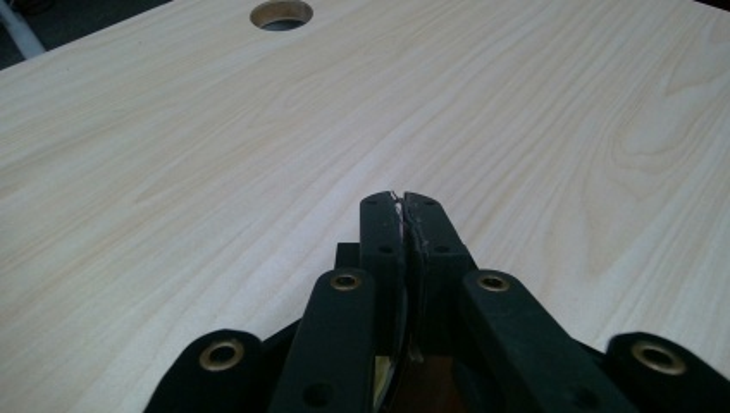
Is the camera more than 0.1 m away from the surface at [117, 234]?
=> Yes
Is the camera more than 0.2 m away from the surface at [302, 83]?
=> Yes
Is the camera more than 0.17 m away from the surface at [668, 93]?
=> Yes
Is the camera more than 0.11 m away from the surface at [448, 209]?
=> Yes
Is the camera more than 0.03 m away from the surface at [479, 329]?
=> Yes
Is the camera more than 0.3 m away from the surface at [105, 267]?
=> No
